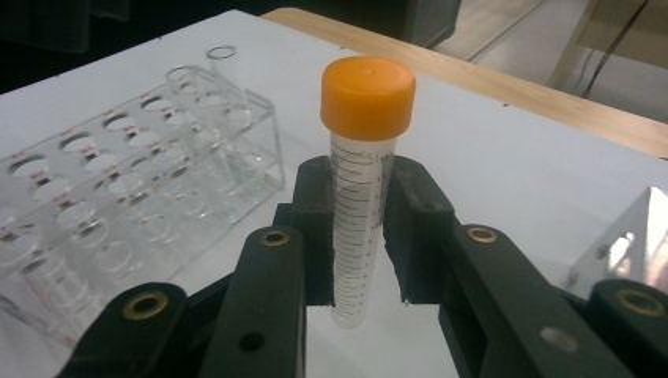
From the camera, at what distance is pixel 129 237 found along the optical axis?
0.176 metres

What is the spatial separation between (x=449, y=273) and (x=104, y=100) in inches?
14.78

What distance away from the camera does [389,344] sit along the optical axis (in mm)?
180

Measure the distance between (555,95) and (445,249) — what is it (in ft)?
1.309

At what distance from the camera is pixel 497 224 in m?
0.234

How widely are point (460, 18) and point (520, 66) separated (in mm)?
664

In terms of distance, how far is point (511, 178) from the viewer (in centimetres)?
26.4

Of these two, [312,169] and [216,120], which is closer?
[312,169]

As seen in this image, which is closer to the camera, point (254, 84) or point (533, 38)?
point (254, 84)

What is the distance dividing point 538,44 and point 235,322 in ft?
8.033

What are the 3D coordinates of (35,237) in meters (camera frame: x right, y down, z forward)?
(-0.127, 0.021, 0.144)

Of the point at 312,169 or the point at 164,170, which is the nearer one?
the point at 312,169

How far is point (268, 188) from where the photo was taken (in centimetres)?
24.8

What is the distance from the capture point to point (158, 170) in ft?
0.562

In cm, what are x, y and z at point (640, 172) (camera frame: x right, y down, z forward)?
(24.2, -1.3, 26.9)

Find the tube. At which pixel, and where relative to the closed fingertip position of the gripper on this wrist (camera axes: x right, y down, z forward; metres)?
[356, 213], offset (-0.003, 0.000, -0.026)

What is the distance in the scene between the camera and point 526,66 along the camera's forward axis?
181.5 centimetres

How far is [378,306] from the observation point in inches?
7.64
